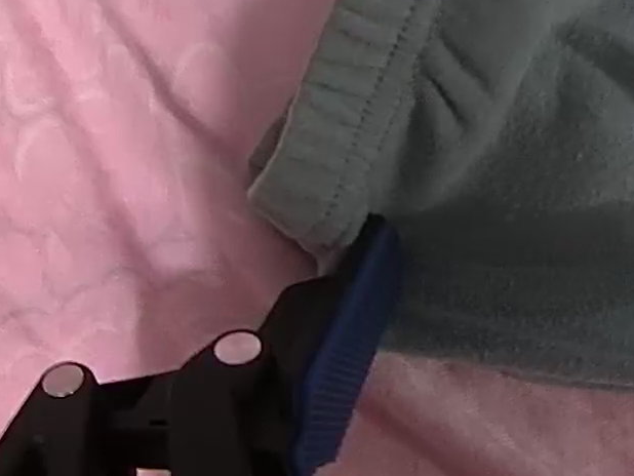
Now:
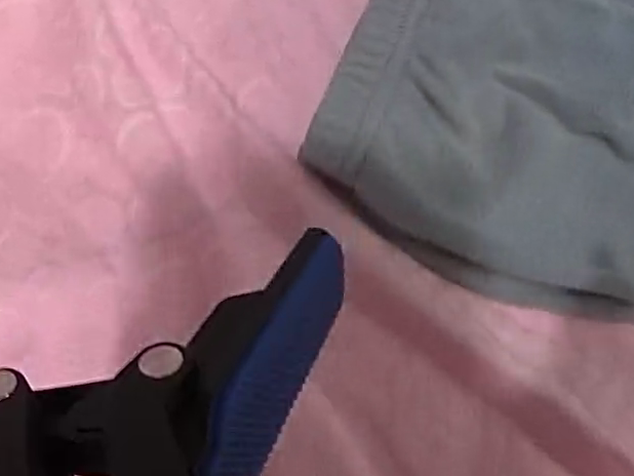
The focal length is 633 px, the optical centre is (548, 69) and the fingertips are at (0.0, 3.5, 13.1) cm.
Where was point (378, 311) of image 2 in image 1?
[376, 410]
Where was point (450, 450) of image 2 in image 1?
out of view
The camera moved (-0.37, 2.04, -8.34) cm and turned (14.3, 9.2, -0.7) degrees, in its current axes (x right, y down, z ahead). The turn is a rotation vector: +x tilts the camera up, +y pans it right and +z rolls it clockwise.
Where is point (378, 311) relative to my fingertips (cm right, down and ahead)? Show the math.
Same point in image 1: (376, 410)
Lens distortion: large, but it has little effect on this depth
With the camera's turn undone = (376, 410) rotated by (-14.3, -9.2, 0.7) degrees = (204, 684)
Shift in y = 684 - 311 = 373 px
Pixels from centre = 684 - 69 = 615 px
Depth = (focal length * move down - pixels from centre * move ahead) / shift = (633 * 2.04 - 615 * (-8.34)) / 373 = (1291.32 - (-5129.1)) / 373 = 6420.42 / 373 = 17.2 cm
Right of the camera: about -5.0 cm
Down from the camera: about 7.1 cm
Offset = (right, down, depth) - fingertips = (-5.0, 7.1, 17.2) - (0.0, 3.5, 13.1) = (-5.0, 3.6, 4.1) cm
Between the fingers? no
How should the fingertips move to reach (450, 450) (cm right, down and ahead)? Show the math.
Same point in image 1: out of view, so can't triangulate
Depth by eye: about 14.5 cm
Right of the camera: about -2.6 cm
Down from the camera: about 10.2 cm
Offset = (right, down, depth) - fingertips = (-2.6, 10.2, 14.5) - (0.0, 3.5, 13.1) = (-2.6, 6.7, 1.4) cm
Between the fingers? no
